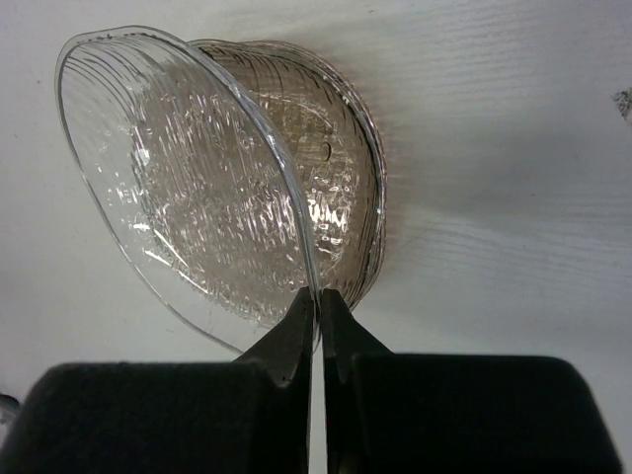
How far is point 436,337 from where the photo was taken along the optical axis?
208 millimetres

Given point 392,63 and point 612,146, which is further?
point 392,63

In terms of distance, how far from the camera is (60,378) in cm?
3.3

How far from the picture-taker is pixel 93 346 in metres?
0.418

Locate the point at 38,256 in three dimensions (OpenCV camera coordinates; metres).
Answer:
(-0.291, 0.017, 0.395)

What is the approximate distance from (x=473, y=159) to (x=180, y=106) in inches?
5.03

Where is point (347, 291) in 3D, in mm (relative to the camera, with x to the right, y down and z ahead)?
(13, 26, 192)

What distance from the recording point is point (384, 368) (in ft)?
0.110

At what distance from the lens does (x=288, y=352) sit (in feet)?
0.279

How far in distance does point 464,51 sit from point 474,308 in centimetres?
11.6

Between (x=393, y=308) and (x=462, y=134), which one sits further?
(x=393, y=308)

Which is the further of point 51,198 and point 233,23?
point 51,198

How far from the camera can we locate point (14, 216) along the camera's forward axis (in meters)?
0.385

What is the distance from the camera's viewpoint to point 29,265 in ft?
1.360

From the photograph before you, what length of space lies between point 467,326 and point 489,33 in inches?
5.23

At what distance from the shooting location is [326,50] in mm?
173

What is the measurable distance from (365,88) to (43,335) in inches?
20.06
